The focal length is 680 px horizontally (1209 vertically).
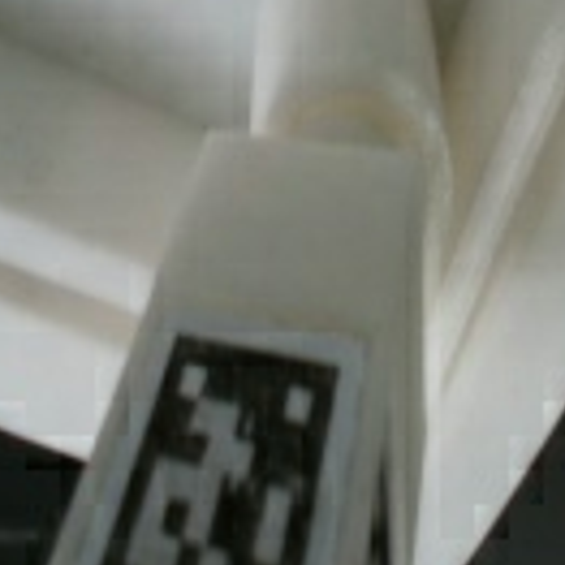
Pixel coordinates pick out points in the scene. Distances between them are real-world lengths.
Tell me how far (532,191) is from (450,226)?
0.015 meters

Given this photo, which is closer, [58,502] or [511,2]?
[511,2]

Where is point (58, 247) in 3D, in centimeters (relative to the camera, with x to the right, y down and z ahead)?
(-3.9, -0.3, 11.9)

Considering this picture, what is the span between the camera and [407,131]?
105 millimetres

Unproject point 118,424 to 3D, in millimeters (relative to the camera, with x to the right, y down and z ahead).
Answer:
(-18, 9, 74)

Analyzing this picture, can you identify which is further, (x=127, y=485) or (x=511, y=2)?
(x=511, y=2)

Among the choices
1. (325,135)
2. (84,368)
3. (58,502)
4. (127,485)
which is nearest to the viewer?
(127,485)

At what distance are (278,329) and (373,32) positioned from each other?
4.2cm

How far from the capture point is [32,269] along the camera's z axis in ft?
0.397

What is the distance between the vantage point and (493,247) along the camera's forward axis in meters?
0.116

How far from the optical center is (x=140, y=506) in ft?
0.228

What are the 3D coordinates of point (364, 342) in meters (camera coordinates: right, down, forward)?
(0.009, 0.004, 0.076)

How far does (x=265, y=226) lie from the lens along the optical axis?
0.280 ft

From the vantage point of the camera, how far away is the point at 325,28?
10.8 centimetres

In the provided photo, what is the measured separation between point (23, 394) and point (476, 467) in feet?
0.292

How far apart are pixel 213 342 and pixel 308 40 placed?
0.137 feet

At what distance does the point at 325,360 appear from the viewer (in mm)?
76

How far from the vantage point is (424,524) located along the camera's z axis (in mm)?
148

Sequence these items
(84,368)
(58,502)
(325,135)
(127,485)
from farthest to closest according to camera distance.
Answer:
(58,502)
(84,368)
(325,135)
(127,485)

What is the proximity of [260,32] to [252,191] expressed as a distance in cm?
3.9

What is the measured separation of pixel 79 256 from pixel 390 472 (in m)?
0.065

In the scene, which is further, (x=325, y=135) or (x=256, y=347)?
(x=325, y=135)

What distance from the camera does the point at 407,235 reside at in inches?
3.31
